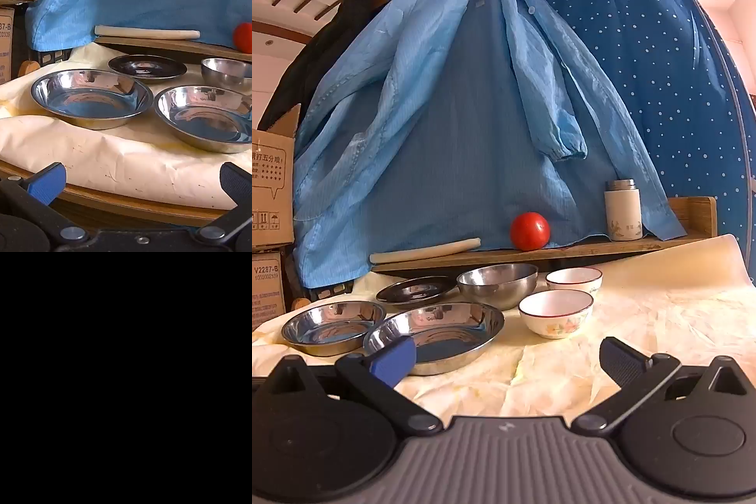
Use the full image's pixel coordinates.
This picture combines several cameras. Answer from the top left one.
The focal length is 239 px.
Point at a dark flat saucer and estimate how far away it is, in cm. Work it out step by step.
Position in the image: (147, 68)
Opposite edges: (108, 65), (185, 73)
Span in the image = √((185 − 108)² + (73 − 65)²) = 77 px
Real span ≈ 15.8 cm
Depth = focal length × real span / span in the image = 239 × 15.8 / 77 = 49.0 cm
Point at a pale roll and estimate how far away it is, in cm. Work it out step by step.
Position in the image: (146, 32)
Opposite edges: (94, 30), (200, 36)
Span in the image = √((200 − 94)² + (36 − 30)²) = 106 px
Real span ≈ 24.4 cm
Depth = focal length × real span / span in the image = 239 × 24.4 / 106 = 55.0 cm
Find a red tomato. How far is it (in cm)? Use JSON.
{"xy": [248, 37], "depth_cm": 46.1}
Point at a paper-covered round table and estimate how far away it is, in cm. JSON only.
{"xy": [108, 165], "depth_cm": 20.4}
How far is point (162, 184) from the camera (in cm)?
19.2
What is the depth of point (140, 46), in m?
0.535
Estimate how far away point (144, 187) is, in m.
0.192
